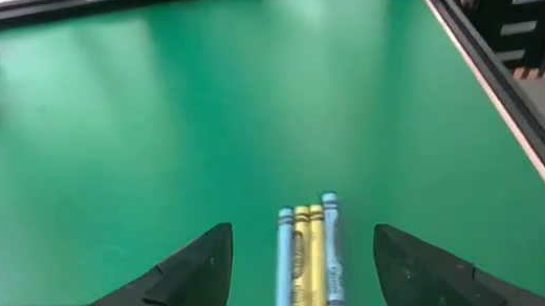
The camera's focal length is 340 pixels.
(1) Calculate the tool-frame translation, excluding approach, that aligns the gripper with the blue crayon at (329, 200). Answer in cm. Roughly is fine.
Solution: right by 2 / down by 3
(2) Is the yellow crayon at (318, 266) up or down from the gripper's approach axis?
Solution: down
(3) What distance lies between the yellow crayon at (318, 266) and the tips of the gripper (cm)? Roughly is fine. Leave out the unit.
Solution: 7
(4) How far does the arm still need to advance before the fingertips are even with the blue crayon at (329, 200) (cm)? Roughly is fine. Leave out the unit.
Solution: 9
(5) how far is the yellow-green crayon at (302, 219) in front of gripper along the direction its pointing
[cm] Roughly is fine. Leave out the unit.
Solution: 8
